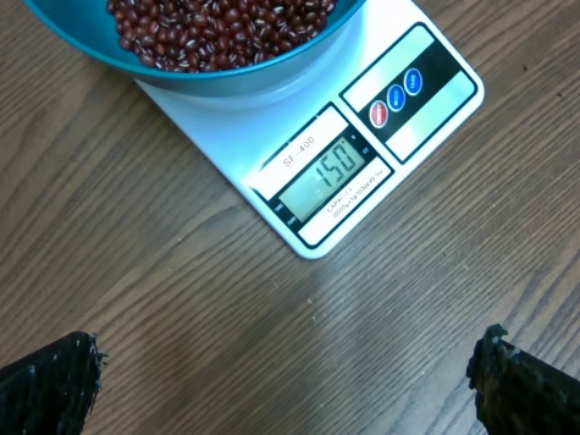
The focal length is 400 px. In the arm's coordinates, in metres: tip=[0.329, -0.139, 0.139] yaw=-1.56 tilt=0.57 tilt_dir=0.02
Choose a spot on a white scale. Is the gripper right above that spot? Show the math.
White scale: pixel (315, 143)
Spot straight below the gripper: (290, 299)
Gap right in the picture ~ 0.013 m
Gap up in the picture ~ 0.090 m
Picture right, in the arm's axes = (cos(yaw), sin(yaw)) = (cos(-1.56), sin(-1.56)) = (0.011, -1.000)
Picture up, in the arm's axes = (-sin(yaw), cos(yaw)) = (1.000, 0.011)
Move = gap right * picture right + gap up * picture up = 0.013 * (0.011, -1.000) + 0.090 * (1.000, 0.011) = (0.090, -0.012) m
Goal = tip + move = (0.329, -0.139) + (0.090, -0.012) = (0.419, -0.151) m
Length of the move = sqrt(0.090**2 + (-0.012)**2) = 0.091 m
Lined up (within 0.02 m)? 0.091 >= 0.02, so no
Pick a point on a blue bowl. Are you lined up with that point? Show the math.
Blue bowl: pixel (73, 14)
Spot straight below the gripper: (290, 299)
Gap right in the picture ~ -0.101 m
Gap up in the picture ~ 0.135 m
Picture right, in the arm's axes = (cos(yaw), sin(yaw)) = (cos(-1.56), sin(-1.56)) = (0.011, -1.000)
Picture up, in the arm's axes = (-sin(yaw), cos(yaw)) = (1.000, 0.011)
Move = gap right * picture right + gap up * picture up = -0.101 * (0.011, -1.000) + 0.135 * (1.000, 0.011) = (0.134, 0.102) m
Goal = tip + move = (0.329, -0.139) + (0.134, 0.102) = (0.463, -0.037) m
Length of the move = sqrt(0.134**2 + 0.102**2) = 0.168 m
Lined up (within 0.02 m)? 0.168 >= 0.02, so no
